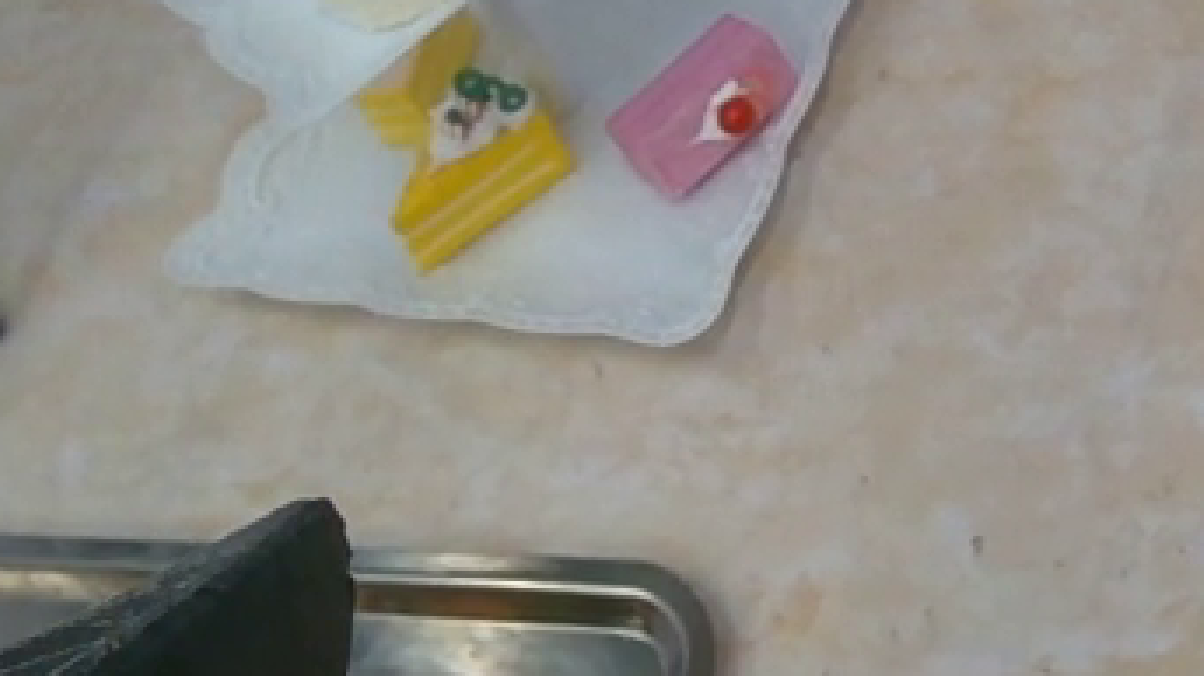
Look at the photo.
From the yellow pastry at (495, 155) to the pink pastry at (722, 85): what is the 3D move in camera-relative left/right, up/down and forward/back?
3 inches to the right, 1 inch up and 1 inch back.
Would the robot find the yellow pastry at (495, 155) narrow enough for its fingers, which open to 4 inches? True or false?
True.
